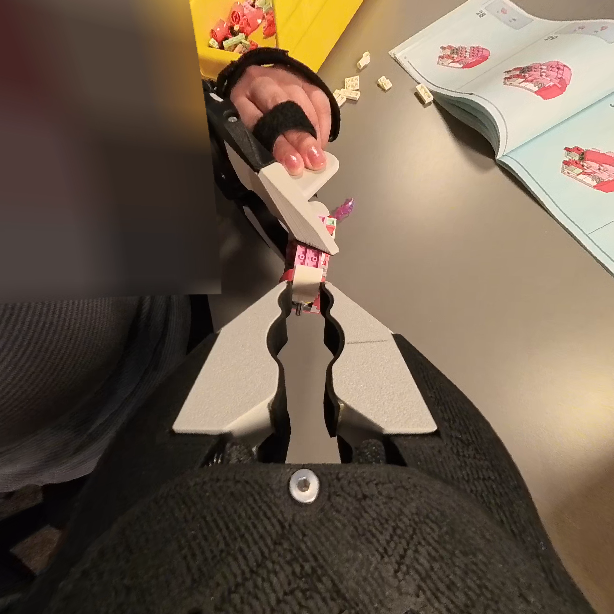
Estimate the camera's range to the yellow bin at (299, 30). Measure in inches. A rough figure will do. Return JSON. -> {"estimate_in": 10}
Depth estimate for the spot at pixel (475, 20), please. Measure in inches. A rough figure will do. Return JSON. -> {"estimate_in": 11}
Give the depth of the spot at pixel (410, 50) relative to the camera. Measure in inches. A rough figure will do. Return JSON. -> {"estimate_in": 12}
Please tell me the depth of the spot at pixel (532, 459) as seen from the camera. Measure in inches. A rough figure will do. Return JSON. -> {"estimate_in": 7}
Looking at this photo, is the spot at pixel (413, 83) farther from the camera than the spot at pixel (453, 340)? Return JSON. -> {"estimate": true}
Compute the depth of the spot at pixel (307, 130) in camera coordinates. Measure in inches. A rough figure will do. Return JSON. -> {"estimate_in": 7}
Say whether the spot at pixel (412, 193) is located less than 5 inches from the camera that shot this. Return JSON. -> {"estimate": false}
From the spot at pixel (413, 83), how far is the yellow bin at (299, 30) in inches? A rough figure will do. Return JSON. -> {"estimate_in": 5}
